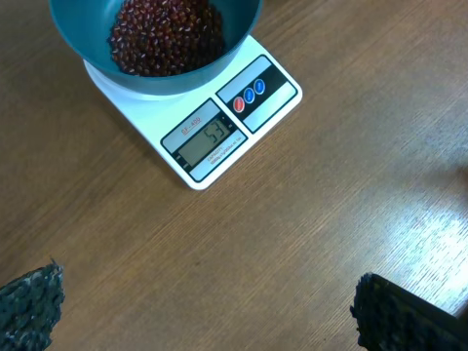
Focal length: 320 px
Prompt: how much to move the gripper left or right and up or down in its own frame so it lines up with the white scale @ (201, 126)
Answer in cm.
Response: 1.2 centimetres to the left; 2.1 centimetres down

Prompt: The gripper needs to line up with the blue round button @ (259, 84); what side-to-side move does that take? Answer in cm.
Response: 4.7 centimetres to the right

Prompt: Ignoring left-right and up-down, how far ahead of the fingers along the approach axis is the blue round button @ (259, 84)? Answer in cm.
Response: about 26.0 centimetres

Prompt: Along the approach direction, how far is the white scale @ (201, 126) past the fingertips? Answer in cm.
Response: about 23.1 centimetres

